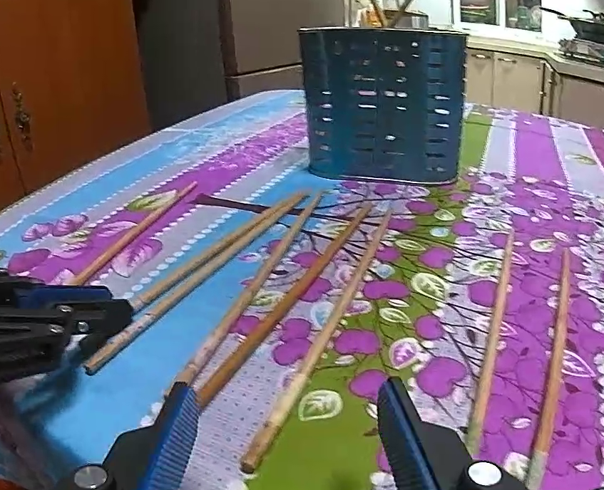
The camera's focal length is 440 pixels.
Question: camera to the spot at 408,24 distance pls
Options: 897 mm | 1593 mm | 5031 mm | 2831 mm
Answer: 2831 mm

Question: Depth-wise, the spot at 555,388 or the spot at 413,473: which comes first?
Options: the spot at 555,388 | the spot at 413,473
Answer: the spot at 413,473

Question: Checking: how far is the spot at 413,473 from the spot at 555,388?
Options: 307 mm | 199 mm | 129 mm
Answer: 129 mm

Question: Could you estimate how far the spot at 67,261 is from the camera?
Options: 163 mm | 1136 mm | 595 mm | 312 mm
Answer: 312 mm

